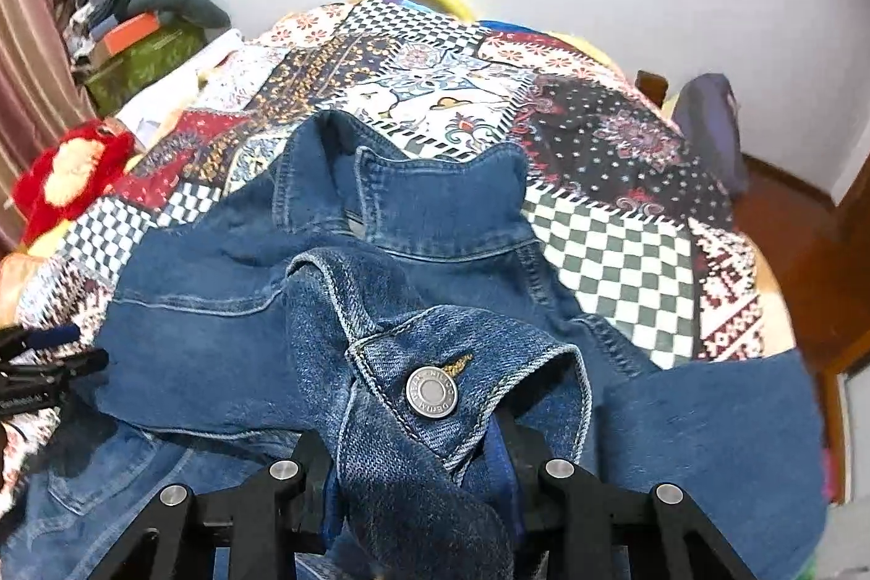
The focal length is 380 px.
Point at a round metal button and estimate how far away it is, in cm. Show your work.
Pixel: (430, 391)
Opposite edges: (405, 392), (457, 392)
Size in the image = 457 - 405 = 52 px
Physical size ~ 1.4 cm
Distance = focal length * physical size / size in the image = 380 * 1.4 / 52 = 10.2 cm
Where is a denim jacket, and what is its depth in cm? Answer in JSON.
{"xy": [415, 250], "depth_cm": 24.7}
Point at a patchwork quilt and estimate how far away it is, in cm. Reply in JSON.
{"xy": [619, 250], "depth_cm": 26.0}
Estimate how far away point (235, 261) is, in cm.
26.9
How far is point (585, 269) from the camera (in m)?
0.256
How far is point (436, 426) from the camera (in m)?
0.099
